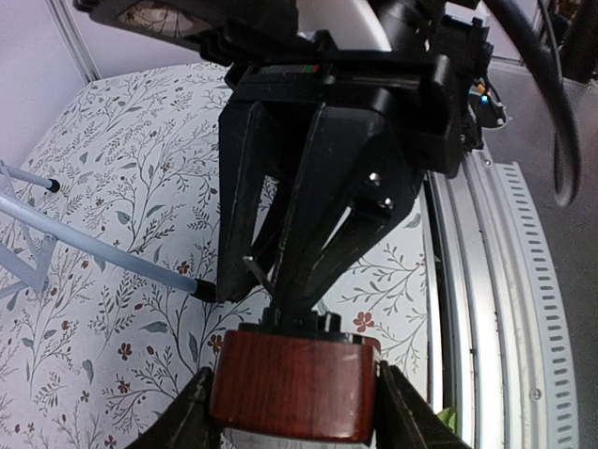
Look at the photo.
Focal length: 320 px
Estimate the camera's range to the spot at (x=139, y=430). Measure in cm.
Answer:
approx. 22.0 cm
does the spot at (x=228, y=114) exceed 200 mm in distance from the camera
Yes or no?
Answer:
no
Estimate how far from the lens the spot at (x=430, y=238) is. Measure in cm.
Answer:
approx. 31.4 cm
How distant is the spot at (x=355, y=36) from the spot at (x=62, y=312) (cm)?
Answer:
approx. 38.6 cm
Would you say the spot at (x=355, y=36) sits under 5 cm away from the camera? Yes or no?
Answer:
no
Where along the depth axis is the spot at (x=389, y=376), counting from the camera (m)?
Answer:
approx. 0.083 m
